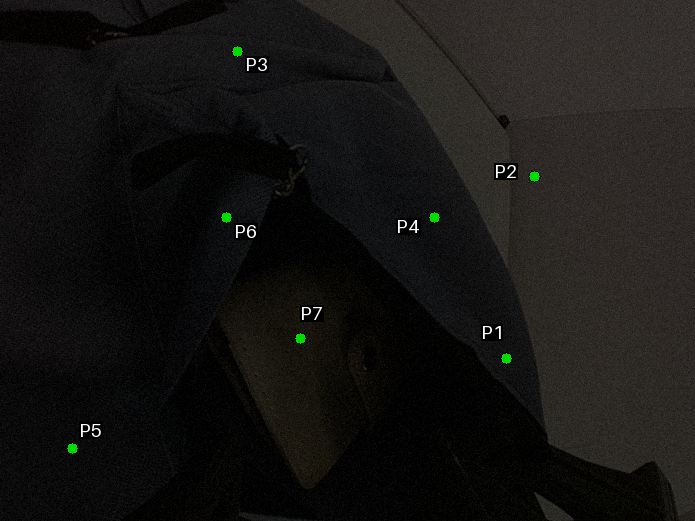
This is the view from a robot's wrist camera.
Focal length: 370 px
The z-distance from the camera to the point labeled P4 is 0.136 metres.
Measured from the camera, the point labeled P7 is 0.119 metres away.
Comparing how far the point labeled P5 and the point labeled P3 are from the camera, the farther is the point labeled P3.
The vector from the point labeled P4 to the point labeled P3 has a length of 0.101 metres.
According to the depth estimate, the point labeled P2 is 0.650 metres from the camera.
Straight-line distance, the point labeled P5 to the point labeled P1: 0.136 metres.
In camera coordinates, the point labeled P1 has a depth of 0.111 metres.
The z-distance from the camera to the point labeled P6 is 0.093 metres.
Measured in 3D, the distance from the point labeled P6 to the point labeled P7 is 0.048 metres.
